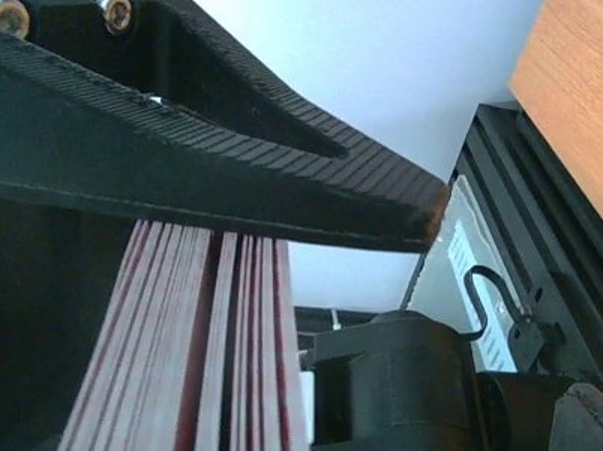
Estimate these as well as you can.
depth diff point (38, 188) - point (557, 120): -29 centimeters
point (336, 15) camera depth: 47 centimeters
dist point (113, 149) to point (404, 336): 22 centimeters
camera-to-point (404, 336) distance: 27 centimeters
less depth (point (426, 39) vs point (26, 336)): point (26, 336)
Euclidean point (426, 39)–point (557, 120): 15 centimeters
